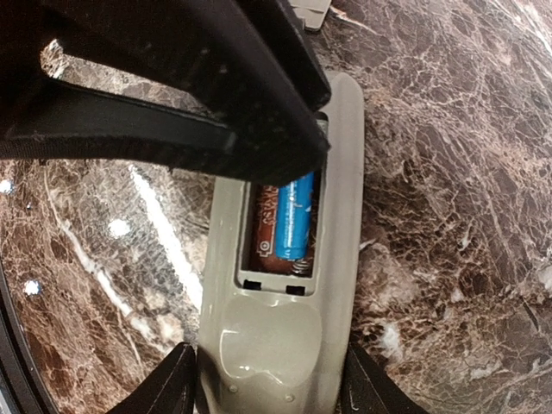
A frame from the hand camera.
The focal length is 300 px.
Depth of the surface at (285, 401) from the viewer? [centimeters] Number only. 7.6
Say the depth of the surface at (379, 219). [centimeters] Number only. 10.3
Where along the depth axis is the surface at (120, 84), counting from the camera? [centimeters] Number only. 13.2
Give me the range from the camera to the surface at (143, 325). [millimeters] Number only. 109
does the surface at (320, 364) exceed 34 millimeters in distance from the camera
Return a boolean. True
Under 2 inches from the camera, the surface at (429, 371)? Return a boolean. False
